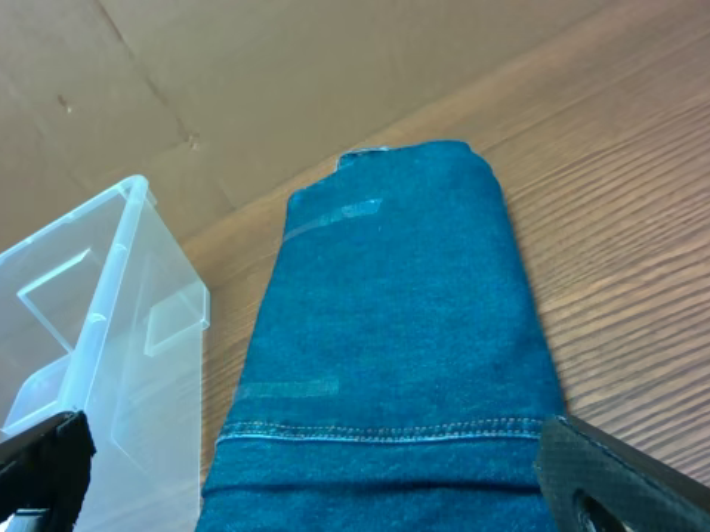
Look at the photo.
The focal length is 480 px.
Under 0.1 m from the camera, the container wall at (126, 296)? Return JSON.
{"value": false}
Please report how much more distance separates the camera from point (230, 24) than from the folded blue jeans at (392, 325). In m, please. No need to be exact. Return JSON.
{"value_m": 0.25}
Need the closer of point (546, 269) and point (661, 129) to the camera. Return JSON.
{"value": "point (546, 269)"}
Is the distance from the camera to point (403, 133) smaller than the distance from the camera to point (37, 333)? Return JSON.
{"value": false}
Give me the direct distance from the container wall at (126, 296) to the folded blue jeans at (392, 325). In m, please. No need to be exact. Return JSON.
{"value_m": 0.17}
